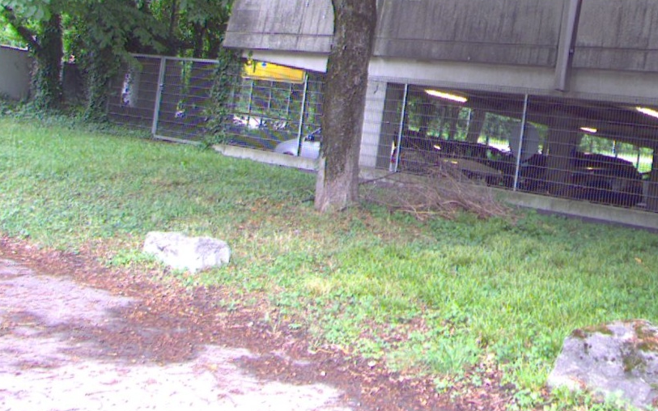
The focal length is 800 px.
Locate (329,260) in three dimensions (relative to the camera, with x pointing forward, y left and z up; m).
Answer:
(7.19, -0.03, -0.46)

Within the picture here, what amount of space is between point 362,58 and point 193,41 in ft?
54.7

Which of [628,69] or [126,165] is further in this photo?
[126,165]

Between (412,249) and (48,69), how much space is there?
53.1ft

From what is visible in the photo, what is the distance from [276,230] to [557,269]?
9.52ft

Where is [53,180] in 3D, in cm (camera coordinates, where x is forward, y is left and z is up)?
(1099, 333, 33)

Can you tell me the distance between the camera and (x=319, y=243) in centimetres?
778

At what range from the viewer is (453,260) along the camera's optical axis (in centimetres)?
699

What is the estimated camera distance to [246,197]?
10.4 m

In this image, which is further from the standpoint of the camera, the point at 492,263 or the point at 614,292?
the point at 492,263

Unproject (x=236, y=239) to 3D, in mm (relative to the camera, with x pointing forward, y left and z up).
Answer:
(7885, 815, -290)

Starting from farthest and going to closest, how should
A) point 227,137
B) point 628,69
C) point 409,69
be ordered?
1. point 227,137
2. point 409,69
3. point 628,69

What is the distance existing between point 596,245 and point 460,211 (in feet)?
6.42

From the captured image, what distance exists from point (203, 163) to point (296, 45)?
3322mm

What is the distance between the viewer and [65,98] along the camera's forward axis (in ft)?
71.4

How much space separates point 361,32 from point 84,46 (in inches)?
641

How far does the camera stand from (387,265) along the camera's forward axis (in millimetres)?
6820

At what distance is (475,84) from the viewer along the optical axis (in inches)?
526

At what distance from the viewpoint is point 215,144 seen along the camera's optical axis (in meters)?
17.6

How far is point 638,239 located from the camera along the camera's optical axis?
29.7 ft

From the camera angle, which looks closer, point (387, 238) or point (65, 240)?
point (65, 240)

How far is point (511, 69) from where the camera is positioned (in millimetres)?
12819

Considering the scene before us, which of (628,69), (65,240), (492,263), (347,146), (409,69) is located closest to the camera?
(492,263)
